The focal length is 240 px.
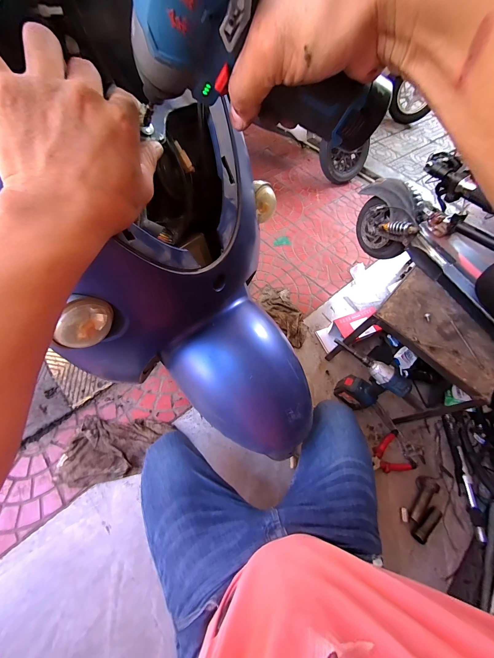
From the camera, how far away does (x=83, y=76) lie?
190mm

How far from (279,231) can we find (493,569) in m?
1.597

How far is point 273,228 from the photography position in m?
1.435

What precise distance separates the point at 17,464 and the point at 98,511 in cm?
30.0

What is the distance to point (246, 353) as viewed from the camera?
42.3 cm

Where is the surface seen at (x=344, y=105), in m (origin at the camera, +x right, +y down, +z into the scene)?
(0.075, -0.172, 0.188)

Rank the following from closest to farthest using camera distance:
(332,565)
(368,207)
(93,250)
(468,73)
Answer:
(468,73) < (93,250) < (332,565) < (368,207)

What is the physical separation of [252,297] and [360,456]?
2.512ft

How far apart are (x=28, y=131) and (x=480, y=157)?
0.297m

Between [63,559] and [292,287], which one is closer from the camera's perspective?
[63,559]

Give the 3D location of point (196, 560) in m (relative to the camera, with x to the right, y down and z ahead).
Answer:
(-0.094, 0.434, 0.457)

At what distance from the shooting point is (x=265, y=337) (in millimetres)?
442

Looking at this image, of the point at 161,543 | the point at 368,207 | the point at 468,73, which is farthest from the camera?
the point at 368,207

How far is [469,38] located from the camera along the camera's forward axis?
12.1cm

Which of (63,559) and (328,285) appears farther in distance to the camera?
(328,285)

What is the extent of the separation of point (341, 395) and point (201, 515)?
0.637 m

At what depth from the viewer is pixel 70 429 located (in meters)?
0.823

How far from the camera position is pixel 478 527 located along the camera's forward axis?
2.722 feet

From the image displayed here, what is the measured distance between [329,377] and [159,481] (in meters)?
0.717

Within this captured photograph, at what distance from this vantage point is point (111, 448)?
78.3 cm

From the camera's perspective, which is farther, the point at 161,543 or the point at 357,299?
the point at 357,299

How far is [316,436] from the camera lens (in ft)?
2.128

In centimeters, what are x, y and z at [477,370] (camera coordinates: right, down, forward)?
(63.0, 11.3, 66.7)
